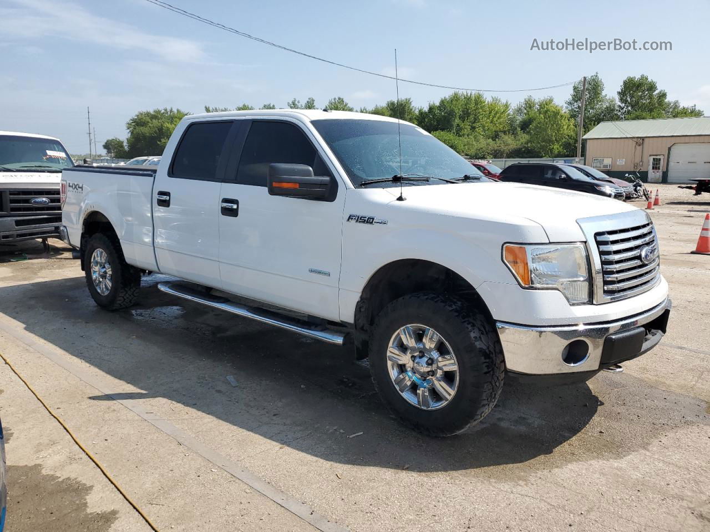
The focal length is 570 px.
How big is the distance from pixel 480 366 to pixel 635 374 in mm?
2206

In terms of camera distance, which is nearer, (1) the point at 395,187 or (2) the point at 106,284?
(1) the point at 395,187

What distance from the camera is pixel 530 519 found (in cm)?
279

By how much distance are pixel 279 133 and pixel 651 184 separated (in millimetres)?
45215

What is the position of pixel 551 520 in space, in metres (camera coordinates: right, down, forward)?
(0.96, 1.25, 2.79)

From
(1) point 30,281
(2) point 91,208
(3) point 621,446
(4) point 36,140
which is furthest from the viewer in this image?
(4) point 36,140

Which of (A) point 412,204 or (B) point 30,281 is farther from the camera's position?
(B) point 30,281

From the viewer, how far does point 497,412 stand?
4.02 meters

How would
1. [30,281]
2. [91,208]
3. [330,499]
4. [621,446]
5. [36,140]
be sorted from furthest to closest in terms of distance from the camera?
[36,140], [30,281], [91,208], [621,446], [330,499]

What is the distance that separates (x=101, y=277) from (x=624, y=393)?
5.43 m

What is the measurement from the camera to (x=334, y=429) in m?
3.73

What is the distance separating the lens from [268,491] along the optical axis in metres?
3.01

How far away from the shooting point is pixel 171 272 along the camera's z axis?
18.0ft

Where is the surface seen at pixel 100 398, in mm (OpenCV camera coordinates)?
(-1875, 973, 4188)

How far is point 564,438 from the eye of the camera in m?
3.63

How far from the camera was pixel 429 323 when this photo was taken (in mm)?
3416

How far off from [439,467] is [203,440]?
1471 mm

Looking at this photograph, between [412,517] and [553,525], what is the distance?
0.68 meters

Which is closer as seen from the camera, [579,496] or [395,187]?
[579,496]

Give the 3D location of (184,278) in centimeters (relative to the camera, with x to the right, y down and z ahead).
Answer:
(-160, 12, 535)

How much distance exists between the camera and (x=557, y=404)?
13.7ft

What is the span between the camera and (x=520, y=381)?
3.25 m

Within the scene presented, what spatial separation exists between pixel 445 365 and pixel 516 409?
3.24 ft
